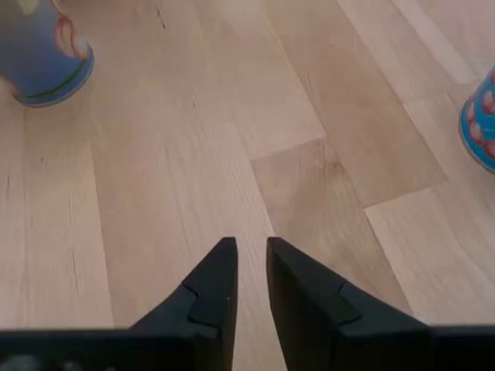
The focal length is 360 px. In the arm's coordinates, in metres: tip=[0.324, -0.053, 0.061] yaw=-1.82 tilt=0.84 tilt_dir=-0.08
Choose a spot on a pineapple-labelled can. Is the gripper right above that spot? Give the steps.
Pineapple-labelled can: pixel (16, 34)
Spot straight below the gripper: (272, 299)
Error right in the picture ~ -0.135 m
Error up in the picture ~ 0.141 m
Picture right, in the arm's axes = (cos(yaw), sin(yaw)) = (cos(-1.82), sin(-1.82)) = (-0.247, -0.969)
Picture up, in the arm's axes = (-sin(yaw), cos(yaw)) = (0.969, -0.247)
Move = error right * picture right + error up * picture up = -0.135 * (-0.247, -0.969) + 0.141 * (0.969, -0.247) = (0.170, 0.096) m
New position = tip + move = (0.324, -0.053) + (0.170, 0.096) = (0.494, 0.043) m
Length of the move = sqrt(0.170**2 + 0.096**2) = 0.195 m
Lined up (within 0.02 m)? 0.195 >= 0.02, so no
